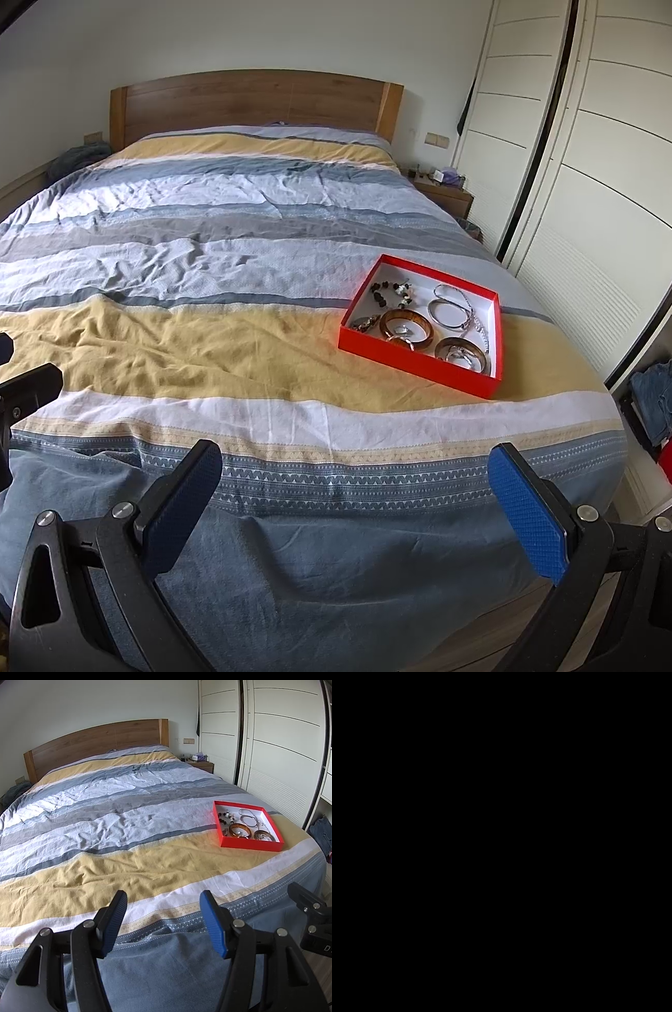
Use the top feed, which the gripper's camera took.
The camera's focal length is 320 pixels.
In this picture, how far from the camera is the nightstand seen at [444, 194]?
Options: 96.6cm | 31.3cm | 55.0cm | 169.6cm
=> 169.6cm
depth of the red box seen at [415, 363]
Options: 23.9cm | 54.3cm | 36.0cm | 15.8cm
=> 36.0cm
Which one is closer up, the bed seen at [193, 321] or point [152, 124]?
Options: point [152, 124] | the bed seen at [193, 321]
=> the bed seen at [193, 321]
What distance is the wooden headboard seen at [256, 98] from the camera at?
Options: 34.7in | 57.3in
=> 57.3in
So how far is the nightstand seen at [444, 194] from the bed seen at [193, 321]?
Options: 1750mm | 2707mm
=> 1750mm
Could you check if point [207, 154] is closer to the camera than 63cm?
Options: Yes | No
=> No
